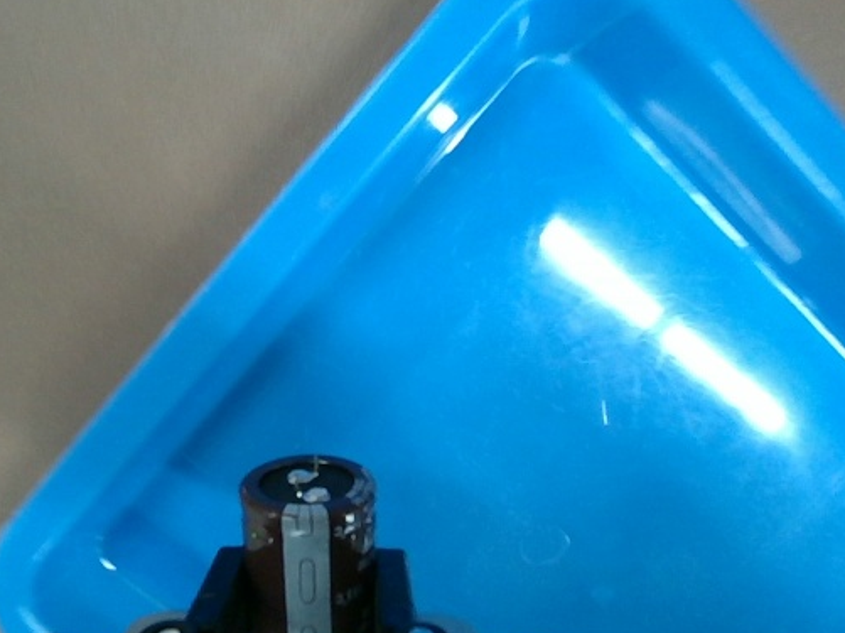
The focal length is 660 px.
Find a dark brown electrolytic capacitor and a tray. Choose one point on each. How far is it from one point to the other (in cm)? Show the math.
Dark brown electrolytic capacitor: pixel (309, 505), depth ~ 14.0 cm
Tray: pixel (565, 287), depth ~ 18.8 cm
Offset in the image plane ~ 8.8 cm
Depth offset = 18.8 - 14.0 = 4.8 cm
Total distance = sqrt(offset in the image plane**2 + depth offset**2) = sqrt(8.8**2 + 4.8**2) = 10.0 cm
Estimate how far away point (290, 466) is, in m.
0.16
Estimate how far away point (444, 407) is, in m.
0.20
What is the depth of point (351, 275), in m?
0.19
